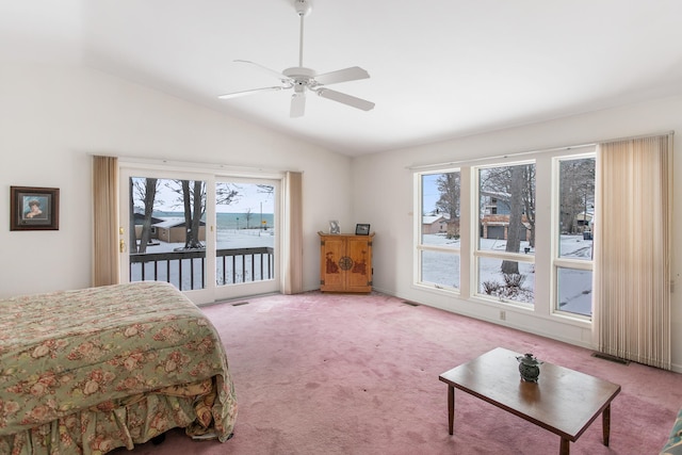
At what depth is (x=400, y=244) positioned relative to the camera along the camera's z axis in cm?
539

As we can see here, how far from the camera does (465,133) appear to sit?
435 centimetres

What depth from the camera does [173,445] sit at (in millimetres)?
2008

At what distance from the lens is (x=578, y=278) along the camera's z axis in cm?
361

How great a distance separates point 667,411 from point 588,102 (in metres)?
2.50

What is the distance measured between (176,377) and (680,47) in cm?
373

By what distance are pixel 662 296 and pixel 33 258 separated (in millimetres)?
5955

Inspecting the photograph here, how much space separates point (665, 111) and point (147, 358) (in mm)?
4249

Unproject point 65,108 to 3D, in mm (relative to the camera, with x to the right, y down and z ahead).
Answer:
(-2964, -1284, 3807)

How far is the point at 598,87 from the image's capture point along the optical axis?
2936mm

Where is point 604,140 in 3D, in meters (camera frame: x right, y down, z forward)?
(2.44, -0.81, 3.28)

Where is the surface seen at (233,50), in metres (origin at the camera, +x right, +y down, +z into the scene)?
(-0.94, -1.55, 3.10)

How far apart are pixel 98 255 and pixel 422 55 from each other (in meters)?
3.93

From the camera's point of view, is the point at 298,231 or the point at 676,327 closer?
the point at 676,327

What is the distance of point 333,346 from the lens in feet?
11.2

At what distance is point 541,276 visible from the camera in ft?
12.5

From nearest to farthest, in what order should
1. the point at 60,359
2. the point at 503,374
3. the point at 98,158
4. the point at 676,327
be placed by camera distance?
the point at 60,359 < the point at 503,374 < the point at 676,327 < the point at 98,158

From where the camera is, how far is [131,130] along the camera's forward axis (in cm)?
419

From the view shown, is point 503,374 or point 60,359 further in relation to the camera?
point 503,374

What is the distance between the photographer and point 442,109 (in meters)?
3.74

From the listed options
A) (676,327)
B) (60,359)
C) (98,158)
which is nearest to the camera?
(60,359)

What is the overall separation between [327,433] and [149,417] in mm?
1006
